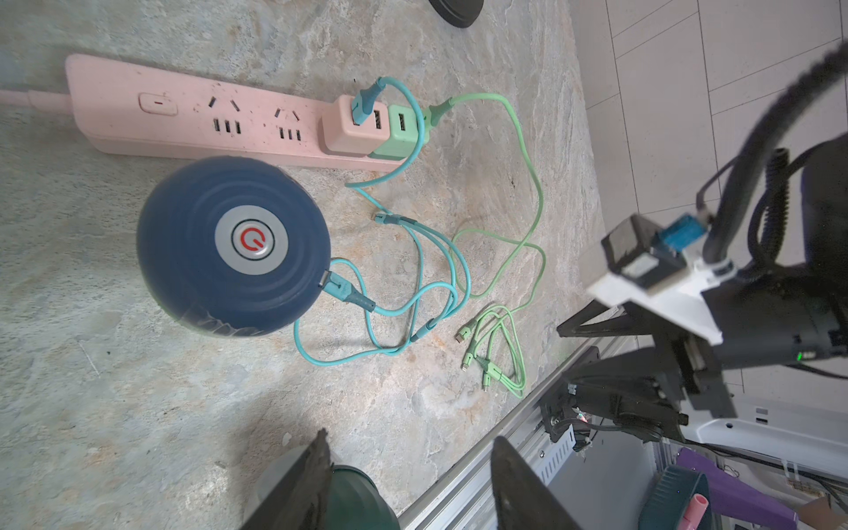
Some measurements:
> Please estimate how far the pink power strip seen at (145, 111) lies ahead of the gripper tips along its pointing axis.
approx. 13.8 centimetres
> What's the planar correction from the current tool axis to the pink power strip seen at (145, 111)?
15.8 centimetres to the left, 9.2 centimetres up
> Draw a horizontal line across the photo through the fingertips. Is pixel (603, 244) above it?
yes
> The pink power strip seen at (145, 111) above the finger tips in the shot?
yes
